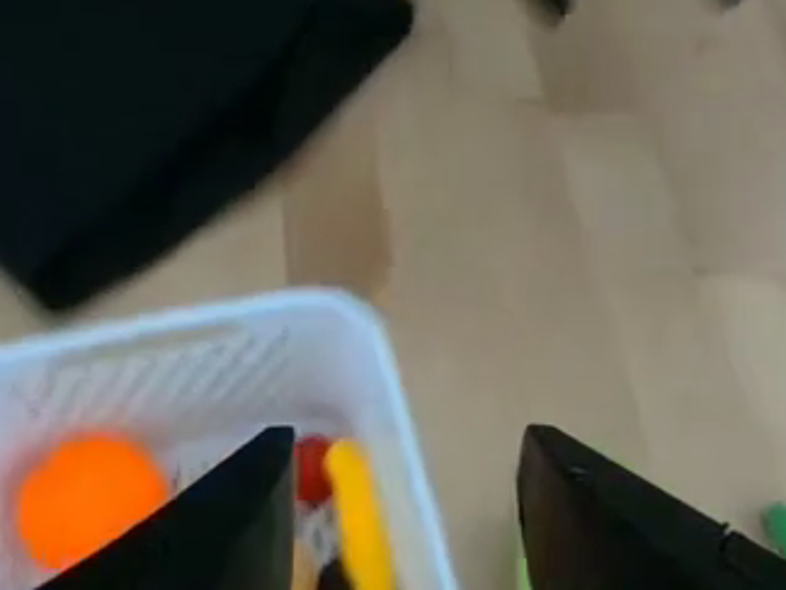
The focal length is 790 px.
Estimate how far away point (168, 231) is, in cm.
35.4
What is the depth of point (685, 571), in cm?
6.5
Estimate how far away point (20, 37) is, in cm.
39.3
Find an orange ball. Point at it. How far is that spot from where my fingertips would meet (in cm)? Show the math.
Where the fingertips would meet: pixel (412, 461), depth ≈ 11.0 cm
Orange ball: pixel (93, 489), depth ≈ 26.5 cm
Ahead = object depth − fingertip depth = 26.5 − 11.0 = 15.5 cm
Right of the fingertips ≈ -9.3 cm
Down from the fingertips ≈ 3.7 cm
Distance = √(ahead² + right² + down²) = √(15.5² + (-9.3)² + 3.7²) = 18.5 cm
